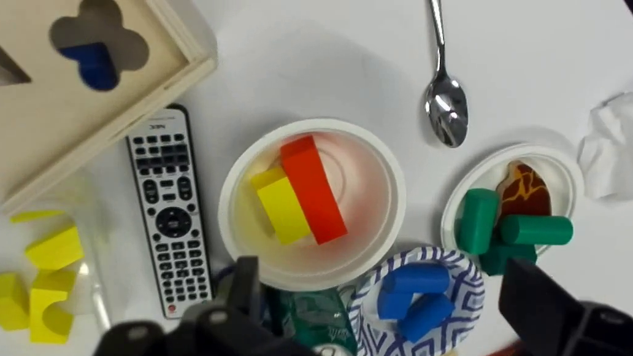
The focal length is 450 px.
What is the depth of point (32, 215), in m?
0.374
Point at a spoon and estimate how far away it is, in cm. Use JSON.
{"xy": [447, 110], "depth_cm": 38.6}
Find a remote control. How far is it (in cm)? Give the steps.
Location: (174, 221)
Opposite edges: (142, 216), (199, 208)
Size in the image = √((199 - 142)² + (216 - 208)²) = 58 px
Actual size ≈ 4.9 cm
Depth = focal length × actual size / size in the image = 450 × 4.9 / 58 = 38.0 cm
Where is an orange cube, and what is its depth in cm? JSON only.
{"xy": [313, 191], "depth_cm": 37.9}
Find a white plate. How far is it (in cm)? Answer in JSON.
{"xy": [484, 178], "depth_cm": 43.7}
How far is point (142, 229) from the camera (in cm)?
41.0
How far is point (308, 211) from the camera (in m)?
0.387
